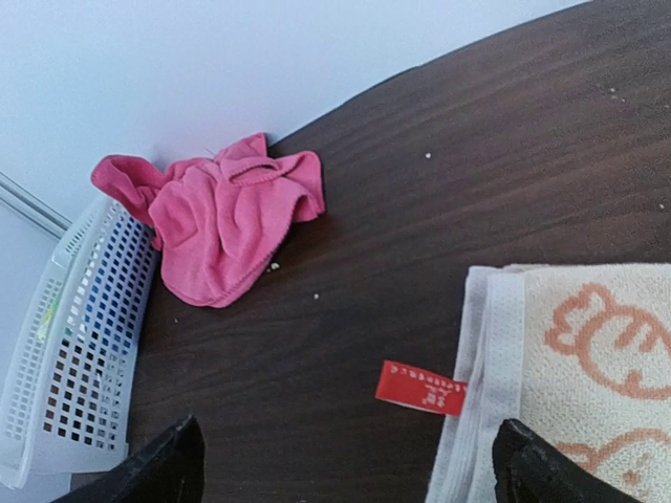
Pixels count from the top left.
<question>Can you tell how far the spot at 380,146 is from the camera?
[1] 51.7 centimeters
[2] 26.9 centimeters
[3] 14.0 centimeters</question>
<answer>[2] 26.9 centimeters</answer>
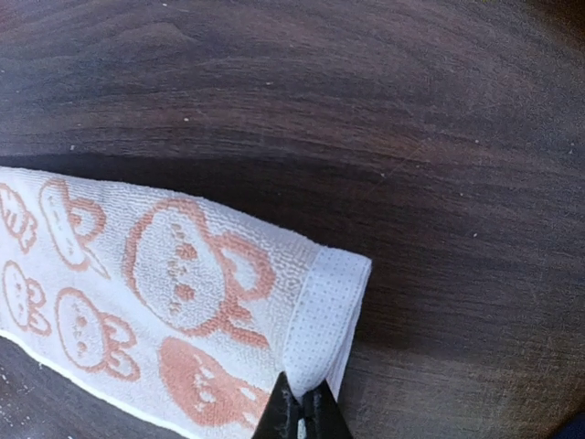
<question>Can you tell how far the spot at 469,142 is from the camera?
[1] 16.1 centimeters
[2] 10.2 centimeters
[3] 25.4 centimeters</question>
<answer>[2] 10.2 centimeters</answer>
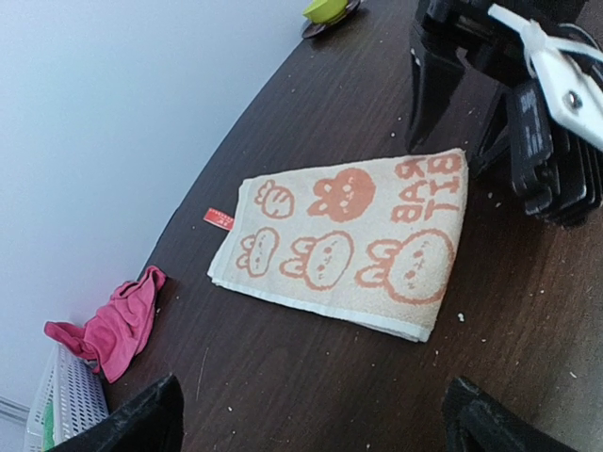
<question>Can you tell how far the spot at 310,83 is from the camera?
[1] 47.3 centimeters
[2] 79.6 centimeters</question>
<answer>[1] 47.3 centimeters</answer>
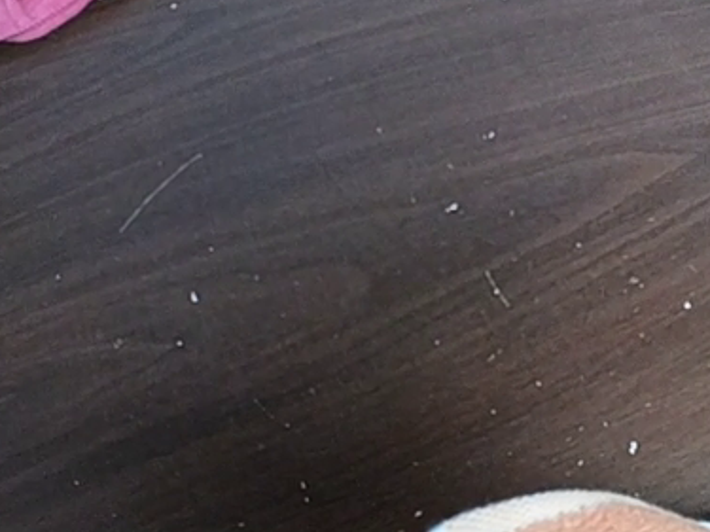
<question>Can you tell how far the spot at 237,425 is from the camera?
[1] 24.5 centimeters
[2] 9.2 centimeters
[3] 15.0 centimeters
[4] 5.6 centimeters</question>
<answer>[1] 24.5 centimeters</answer>
